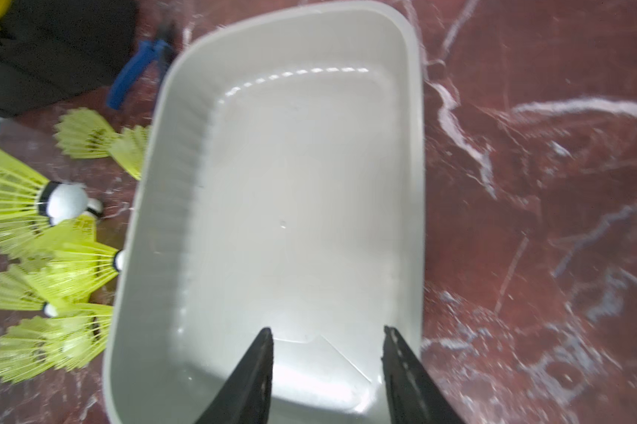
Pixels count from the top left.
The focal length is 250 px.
<question>Please estimate the fingertips' distance from the neon yellow-green plastic shuttlecock located at (30,353). Answer in centimeters. Return JSON.</question>
<answer>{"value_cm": 39.5}</answer>
